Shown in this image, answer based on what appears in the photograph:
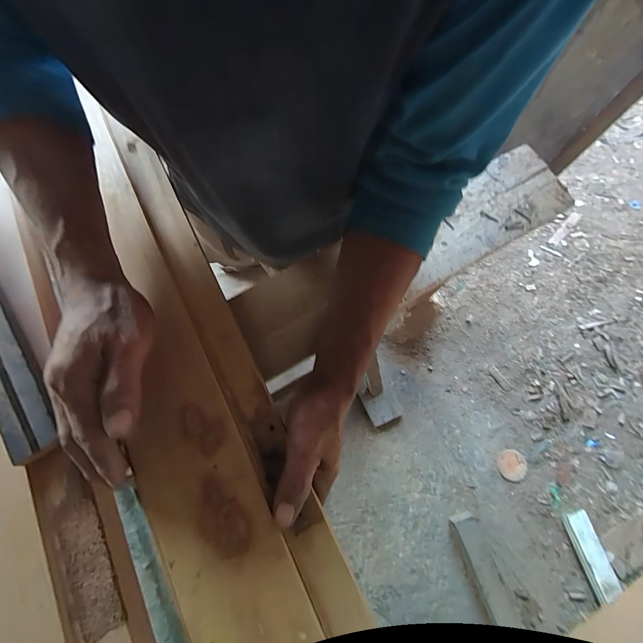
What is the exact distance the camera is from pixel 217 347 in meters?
0.322

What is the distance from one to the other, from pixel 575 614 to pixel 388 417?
0.841 metres

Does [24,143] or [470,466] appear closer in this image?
[24,143]

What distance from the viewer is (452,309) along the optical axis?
4.020 ft

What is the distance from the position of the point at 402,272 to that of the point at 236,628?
0.323 metres

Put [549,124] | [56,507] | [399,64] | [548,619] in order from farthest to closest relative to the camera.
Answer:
[548,619] > [549,124] > [56,507] > [399,64]

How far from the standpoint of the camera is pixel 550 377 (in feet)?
3.851

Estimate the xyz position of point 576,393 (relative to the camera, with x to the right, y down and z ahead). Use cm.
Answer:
(90.4, 25.5, 116.5)

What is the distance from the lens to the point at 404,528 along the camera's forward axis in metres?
1.079

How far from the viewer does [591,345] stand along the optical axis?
121.2 centimetres

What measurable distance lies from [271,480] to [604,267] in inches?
61.03

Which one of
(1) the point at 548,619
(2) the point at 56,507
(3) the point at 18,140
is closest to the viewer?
(3) the point at 18,140

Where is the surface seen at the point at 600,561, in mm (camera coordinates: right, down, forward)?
(906, 781, 1066)

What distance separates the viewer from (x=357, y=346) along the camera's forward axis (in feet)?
1.053

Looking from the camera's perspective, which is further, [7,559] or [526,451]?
[526,451]

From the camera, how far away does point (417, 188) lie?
278mm

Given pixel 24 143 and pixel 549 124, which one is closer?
pixel 24 143

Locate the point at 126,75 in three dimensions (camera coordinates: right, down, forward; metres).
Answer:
(-0.173, -0.218, 0.291)

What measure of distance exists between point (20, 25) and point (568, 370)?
150.9cm

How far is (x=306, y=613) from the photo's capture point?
26.0 centimetres

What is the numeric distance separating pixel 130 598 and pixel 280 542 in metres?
0.131

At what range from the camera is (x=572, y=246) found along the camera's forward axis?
1.319 metres

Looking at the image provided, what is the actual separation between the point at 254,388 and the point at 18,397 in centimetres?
19.9
